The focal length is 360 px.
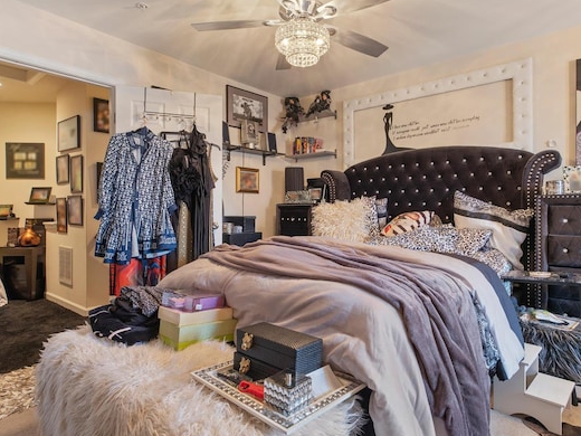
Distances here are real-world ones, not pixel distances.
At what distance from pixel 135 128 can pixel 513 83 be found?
3.38m

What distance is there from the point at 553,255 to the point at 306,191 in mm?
2448

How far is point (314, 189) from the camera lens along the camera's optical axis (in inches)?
161

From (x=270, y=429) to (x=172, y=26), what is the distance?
10.2 ft

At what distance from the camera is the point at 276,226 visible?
462cm

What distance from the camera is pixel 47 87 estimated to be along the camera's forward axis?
4.66 m

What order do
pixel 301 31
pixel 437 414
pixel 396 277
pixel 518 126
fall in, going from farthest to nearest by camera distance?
pixel 518 126 → pixel 301 31 → pixel 396 277 → pixel 437 414

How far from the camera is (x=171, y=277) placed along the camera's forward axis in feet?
7.04

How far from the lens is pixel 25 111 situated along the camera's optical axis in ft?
17.8

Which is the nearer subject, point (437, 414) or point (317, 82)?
point (437, 414)

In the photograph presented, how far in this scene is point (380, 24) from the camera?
285 cm

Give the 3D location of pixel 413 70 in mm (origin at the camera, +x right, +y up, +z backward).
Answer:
(1294, 1529, -3648)

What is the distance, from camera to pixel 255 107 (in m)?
4.41

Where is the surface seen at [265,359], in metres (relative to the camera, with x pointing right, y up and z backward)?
(-0.08, -0.46, -1.16)

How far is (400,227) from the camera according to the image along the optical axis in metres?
3.04

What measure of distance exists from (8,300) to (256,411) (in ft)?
17.0

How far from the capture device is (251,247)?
2.17 metres

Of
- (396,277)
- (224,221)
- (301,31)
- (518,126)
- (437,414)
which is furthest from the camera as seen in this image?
(224,221)

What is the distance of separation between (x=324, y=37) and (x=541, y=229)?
2016 millimetres

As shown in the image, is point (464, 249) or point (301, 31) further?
point (464, 249)

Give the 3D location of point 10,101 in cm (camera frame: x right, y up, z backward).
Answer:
(-389, 163, -533)

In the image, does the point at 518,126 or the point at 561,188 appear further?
the point at 518,126

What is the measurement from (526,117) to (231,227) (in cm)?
304
